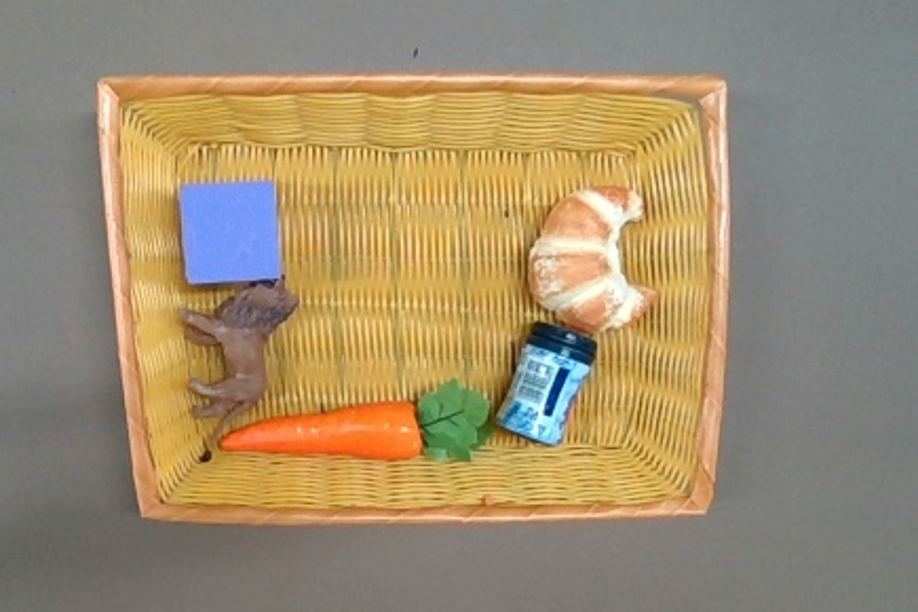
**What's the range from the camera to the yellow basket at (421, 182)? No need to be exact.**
57 cm

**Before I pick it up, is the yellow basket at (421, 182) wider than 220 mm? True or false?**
true

